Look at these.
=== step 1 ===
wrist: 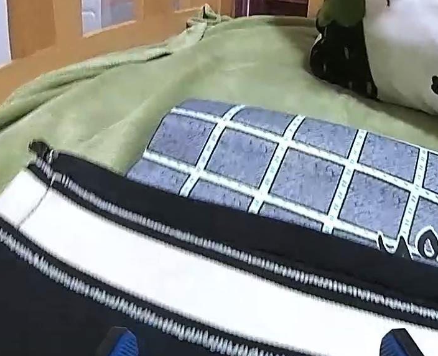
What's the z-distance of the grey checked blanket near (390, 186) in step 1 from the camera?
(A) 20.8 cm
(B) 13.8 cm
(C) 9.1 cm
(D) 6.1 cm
A
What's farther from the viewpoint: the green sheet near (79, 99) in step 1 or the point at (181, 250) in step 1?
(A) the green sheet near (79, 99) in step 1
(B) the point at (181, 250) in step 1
A
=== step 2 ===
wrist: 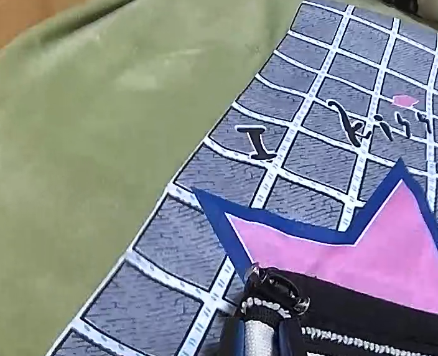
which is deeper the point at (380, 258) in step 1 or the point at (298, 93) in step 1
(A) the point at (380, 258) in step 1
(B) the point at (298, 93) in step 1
B
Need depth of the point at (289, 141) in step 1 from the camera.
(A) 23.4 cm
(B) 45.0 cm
A
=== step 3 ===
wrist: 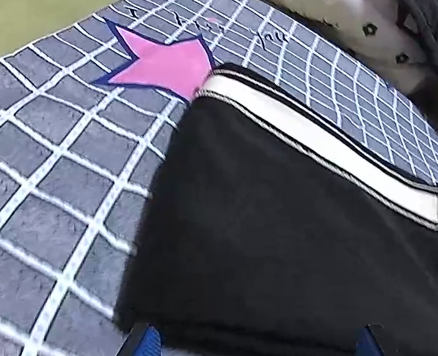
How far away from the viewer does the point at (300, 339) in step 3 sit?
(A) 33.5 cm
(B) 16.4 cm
B
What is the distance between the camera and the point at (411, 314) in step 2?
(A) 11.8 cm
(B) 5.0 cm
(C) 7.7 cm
A
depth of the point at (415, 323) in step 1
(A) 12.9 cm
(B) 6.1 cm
A
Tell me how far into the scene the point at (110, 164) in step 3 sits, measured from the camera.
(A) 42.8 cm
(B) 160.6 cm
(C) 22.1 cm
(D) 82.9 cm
C
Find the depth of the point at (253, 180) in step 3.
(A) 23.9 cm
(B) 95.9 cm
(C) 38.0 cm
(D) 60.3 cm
A
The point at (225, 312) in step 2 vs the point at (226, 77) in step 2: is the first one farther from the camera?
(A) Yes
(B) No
B
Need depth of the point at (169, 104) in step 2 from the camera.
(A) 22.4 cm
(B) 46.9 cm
A
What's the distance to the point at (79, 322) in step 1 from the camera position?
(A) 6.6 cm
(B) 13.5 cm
B
